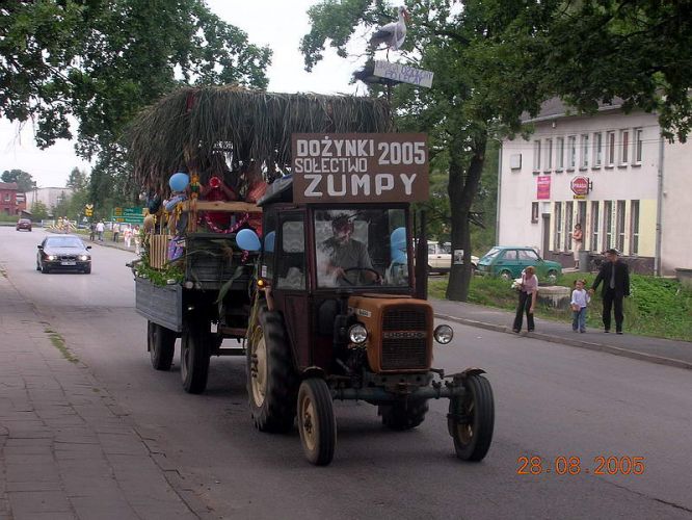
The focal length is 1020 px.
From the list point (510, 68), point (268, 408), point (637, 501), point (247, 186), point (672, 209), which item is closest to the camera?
point (637, 501)

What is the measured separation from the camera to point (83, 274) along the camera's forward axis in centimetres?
4222

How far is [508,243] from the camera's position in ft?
197

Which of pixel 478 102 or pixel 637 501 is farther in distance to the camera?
pixel 478 102

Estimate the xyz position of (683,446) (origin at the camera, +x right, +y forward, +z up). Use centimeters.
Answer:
(327, 989, -181)

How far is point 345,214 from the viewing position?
9500 millimetres

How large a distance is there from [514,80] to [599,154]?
34296 millimetres

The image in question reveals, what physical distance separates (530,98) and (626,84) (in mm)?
1794

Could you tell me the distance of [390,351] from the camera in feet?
28.3

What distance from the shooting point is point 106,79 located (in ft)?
83.5

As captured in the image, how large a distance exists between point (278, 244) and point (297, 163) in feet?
3.90

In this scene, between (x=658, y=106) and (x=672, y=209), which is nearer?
(x=658, y=106)

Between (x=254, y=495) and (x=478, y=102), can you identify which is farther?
(x=478, y=102)

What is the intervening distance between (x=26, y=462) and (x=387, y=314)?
10.3ft

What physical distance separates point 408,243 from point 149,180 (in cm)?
564

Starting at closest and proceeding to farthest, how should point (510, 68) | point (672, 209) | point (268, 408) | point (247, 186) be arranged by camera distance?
point (268, 408)
point (247, 186)
point (510, 68)
point (672, 209)

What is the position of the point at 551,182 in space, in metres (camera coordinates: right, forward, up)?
(11.16, 55.44, 4.21)

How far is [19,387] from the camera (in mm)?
12195

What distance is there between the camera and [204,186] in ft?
42.3

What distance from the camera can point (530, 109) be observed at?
1962 cm

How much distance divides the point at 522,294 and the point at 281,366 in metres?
13.8

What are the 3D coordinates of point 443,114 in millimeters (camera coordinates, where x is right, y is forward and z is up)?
(2824, 29641, 4213)

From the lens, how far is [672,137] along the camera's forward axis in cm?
2153
